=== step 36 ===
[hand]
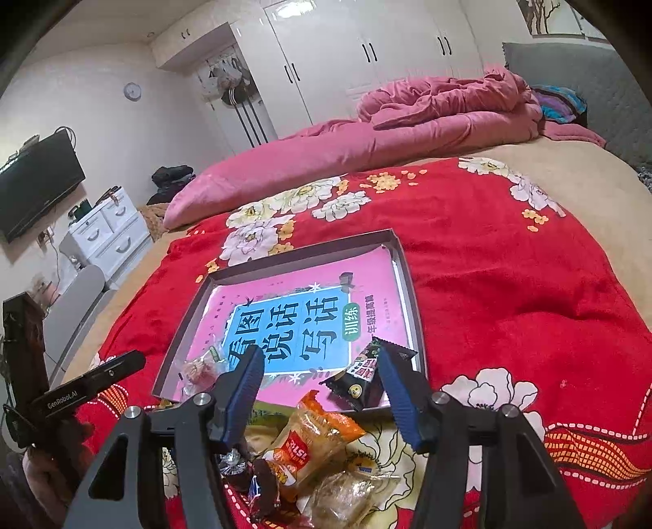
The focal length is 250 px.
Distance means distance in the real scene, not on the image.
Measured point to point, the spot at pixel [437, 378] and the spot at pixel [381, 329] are 3 inches apart.
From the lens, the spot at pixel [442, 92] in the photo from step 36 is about 22 inches away.
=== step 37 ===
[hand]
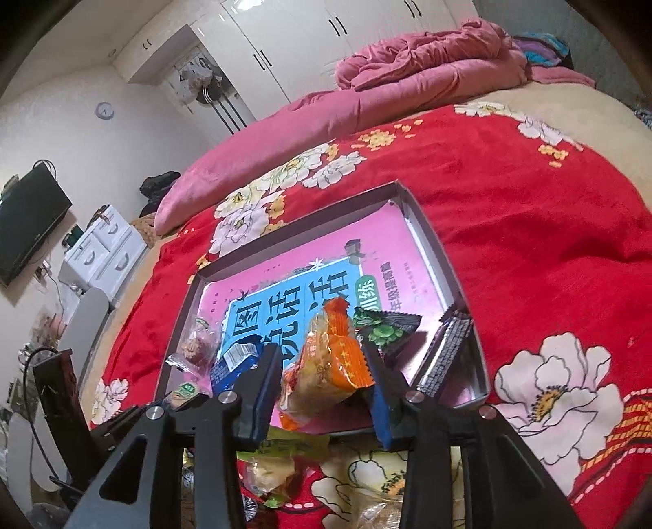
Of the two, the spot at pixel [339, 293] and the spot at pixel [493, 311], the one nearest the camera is the spot at pixel [493, 311].
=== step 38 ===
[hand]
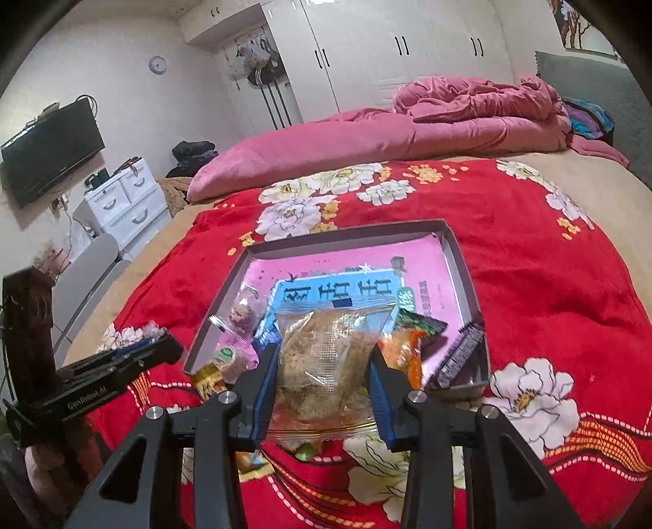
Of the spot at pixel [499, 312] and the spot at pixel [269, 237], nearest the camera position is the spot at pixel [499, 312].
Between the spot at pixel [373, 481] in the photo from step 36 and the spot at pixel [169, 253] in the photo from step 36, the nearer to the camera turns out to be the spot at pixel [373, 481] in the photo from step 36.
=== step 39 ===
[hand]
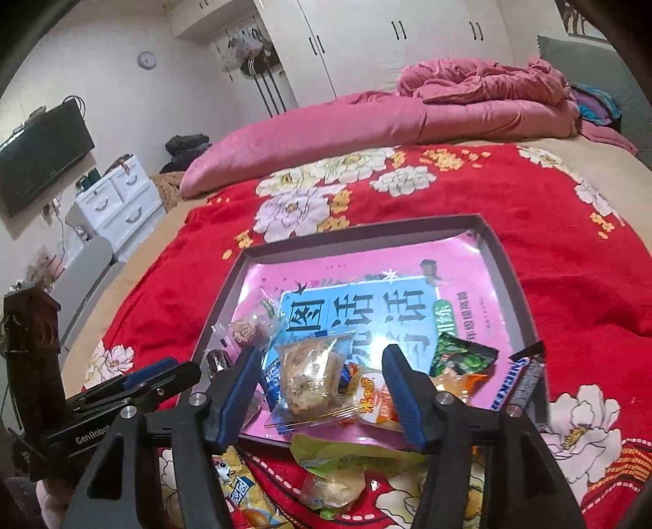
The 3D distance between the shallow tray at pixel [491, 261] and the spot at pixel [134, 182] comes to 69 inches.
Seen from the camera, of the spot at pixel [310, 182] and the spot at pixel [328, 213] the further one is the spot at pixel [310, 182].
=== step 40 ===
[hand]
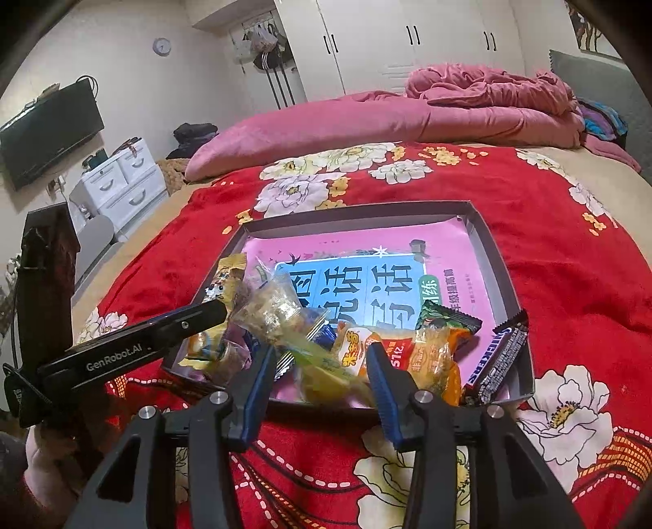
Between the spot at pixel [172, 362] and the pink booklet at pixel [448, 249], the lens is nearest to the spot at pixel [172, 362].
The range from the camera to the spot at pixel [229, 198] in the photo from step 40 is 19 inches.
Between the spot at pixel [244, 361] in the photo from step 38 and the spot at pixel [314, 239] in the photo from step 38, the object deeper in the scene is the spot at pixel [314, 239] in the photo from step 38.
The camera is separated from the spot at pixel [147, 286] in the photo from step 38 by 17 inches.
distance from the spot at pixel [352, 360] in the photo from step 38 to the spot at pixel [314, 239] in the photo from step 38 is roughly 11 inches
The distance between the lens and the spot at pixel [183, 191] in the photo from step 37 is 26 inches.
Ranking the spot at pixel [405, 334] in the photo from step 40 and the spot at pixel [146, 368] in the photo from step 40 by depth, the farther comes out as the spot at pixel [146, 368] in the photo from step 40.
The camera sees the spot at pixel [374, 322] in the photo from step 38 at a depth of 4 inches.
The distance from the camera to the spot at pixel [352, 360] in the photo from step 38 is 4 inches.
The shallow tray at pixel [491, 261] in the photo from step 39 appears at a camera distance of 8 inches.
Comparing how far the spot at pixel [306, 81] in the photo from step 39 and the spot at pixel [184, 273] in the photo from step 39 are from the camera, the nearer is the spot at pixel [184, 273] in the photo from step 39.
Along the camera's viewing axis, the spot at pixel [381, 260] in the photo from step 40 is 10 inches out.
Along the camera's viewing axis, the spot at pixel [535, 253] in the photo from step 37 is 6 inches out.
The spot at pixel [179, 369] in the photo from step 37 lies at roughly 9 inches from the camera.
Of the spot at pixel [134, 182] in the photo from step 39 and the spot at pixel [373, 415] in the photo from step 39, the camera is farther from the spot at pixel [134, 182] in the photo from step 39.
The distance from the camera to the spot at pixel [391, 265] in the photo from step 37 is 8 inches.
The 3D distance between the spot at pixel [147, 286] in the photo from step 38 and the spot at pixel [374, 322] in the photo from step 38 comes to 21 inches.
